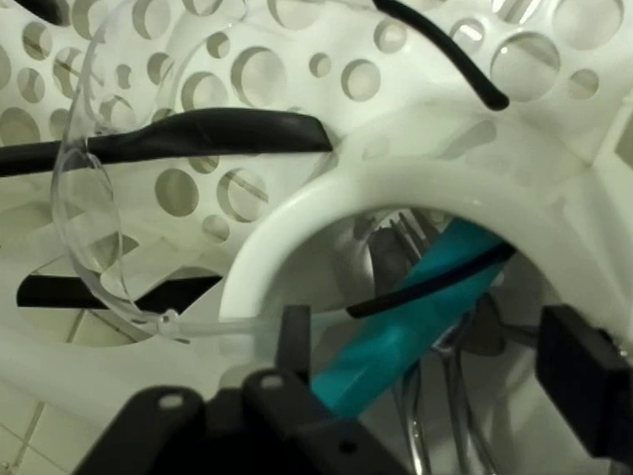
Tell me the distance from the viewpoint to the teal utensil at (x=390, y=343). Answer in m. 0.200 m
In this picture, how far from the camera is pixel (x=118, y=118), in m? 0.296 m
So how far away from us is pixel (x=36, y=327) in this picture, in m? 0.228 m
At what distance from the camera does the spoon-like bowl at (x=355, y=262) appear, in m? 0.262 m
How far away does pixel (x=483, y=12) sit from the point where this was shot, in m? 0.243 m
How far does pixel (x=115, y=74) lie from the point of view of this shot, in m? 0.291 m
How far from the camera would you say pixel (x=171, y=101) is, in m? 0.288 m
